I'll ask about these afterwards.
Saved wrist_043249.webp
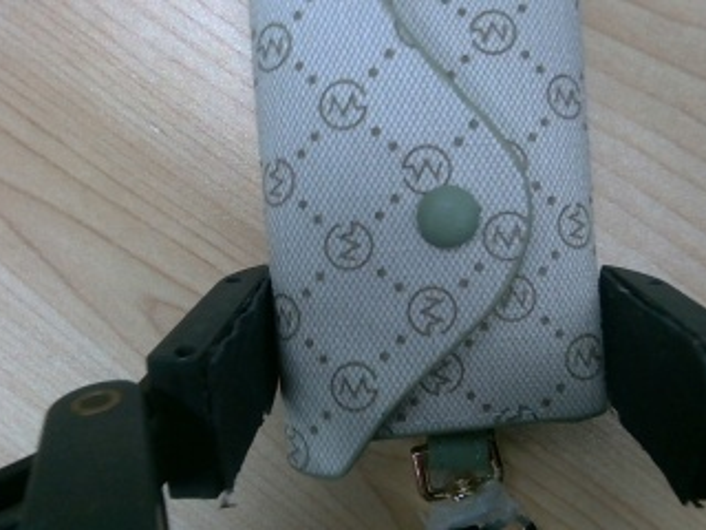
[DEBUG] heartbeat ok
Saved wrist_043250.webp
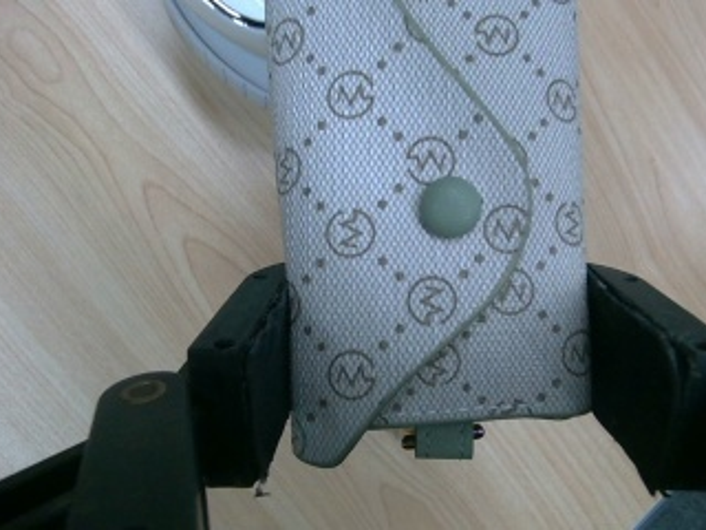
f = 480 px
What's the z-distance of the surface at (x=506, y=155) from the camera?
81 mm.
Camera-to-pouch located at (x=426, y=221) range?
82 mm.
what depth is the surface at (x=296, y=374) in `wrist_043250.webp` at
88 mm.
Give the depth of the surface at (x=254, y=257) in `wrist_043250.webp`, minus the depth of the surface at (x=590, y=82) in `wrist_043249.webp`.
119 mm.
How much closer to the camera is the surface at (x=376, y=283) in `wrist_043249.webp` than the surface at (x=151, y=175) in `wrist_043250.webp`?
140 mm.
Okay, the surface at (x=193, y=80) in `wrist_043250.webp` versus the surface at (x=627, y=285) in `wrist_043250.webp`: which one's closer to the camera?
The surface at (x=627, y=285) in `wrist_043250.webp`.
